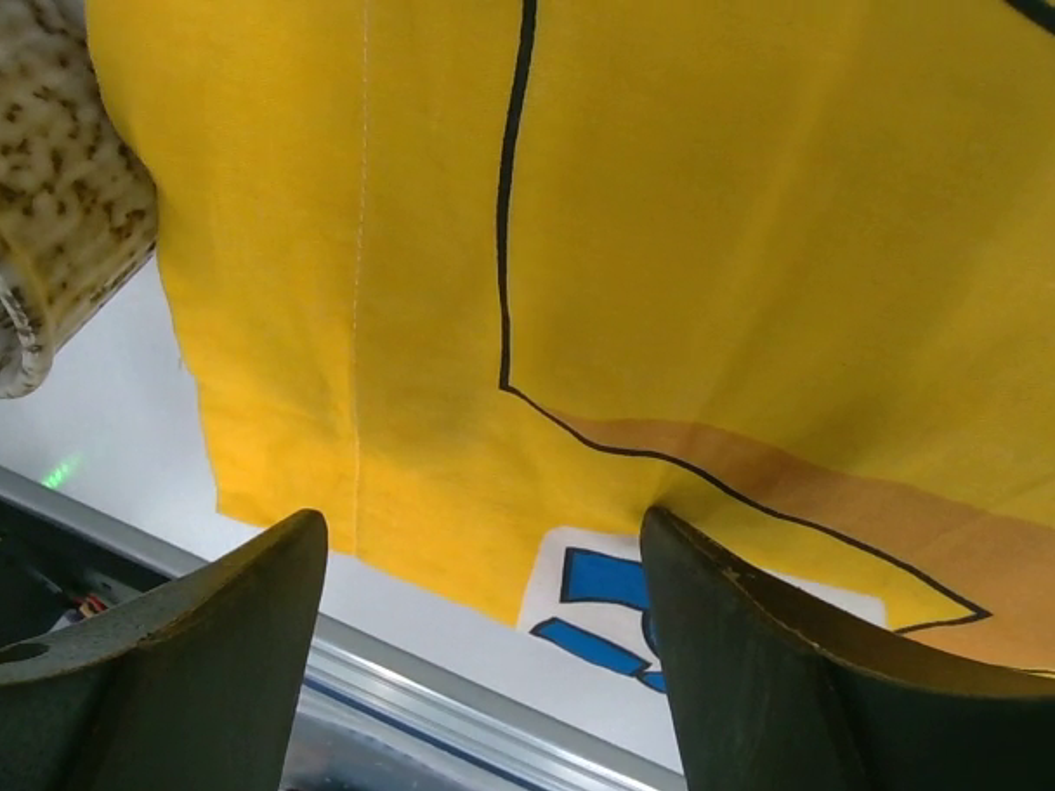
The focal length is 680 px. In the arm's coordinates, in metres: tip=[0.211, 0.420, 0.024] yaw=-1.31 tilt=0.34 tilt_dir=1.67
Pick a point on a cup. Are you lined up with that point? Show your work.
Cup: at (23, 191)
Where the gripper would land: (490, 496)
Gap right in the image ~ -0.060 m
Gap up in the image ~ 0.076 m
Image right, in the arm's axes = (cos(yaw), sin(yaw)) = (cos(-1.31), sin(-1.31)) = (0.258, -0.966)
Image up, in the arm's axes = (-sin(yaw), cos(yaw)) = (0.966, 0.258)
Move = gap right * image right + gap up * image up = -0.060 * (0.258, -0.966) + 0.076 * (0.966, 0.258) = (0.058, 0.078) m
New position = tip + move = (0.211, 0.420) + (0.058, 0.078) = (0.269, 0.498) m
Distance to move = sqrt(0.058**2 + 0.078**2) = 0.097 m
Lined up (within 0.02 m)? 0.097 >= 0.02, so no
